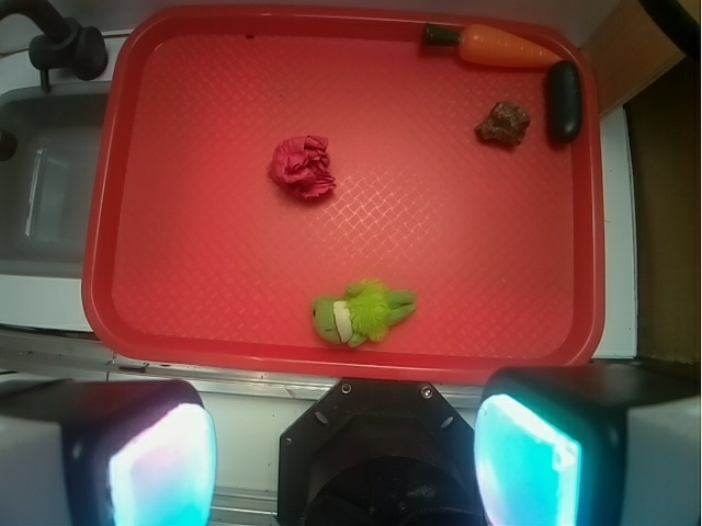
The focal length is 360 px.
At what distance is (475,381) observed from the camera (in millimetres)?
274

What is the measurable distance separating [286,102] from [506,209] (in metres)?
0.212

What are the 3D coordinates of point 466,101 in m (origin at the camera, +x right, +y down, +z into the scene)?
(0.118, -0.148, 0.314)

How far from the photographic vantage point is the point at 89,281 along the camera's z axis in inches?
11.30

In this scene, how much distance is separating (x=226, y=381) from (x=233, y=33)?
0.311m

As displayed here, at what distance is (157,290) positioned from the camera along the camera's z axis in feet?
0.983

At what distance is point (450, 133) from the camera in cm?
31.1

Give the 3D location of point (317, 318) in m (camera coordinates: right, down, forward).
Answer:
(-0.012, 0.038, 0.274)

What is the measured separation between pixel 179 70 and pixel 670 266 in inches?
17.97

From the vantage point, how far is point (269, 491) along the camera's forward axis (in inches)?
11.38

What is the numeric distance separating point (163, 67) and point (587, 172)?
0.386 metres

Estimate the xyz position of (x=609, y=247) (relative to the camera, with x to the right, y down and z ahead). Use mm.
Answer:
(246, -19, 308)

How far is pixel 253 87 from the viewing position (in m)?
0.316

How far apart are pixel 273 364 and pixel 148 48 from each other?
1.005ft

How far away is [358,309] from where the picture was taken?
0.269m

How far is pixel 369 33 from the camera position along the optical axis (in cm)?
31.5

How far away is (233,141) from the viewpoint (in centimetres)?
31.1

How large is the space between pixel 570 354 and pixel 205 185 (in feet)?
1.096
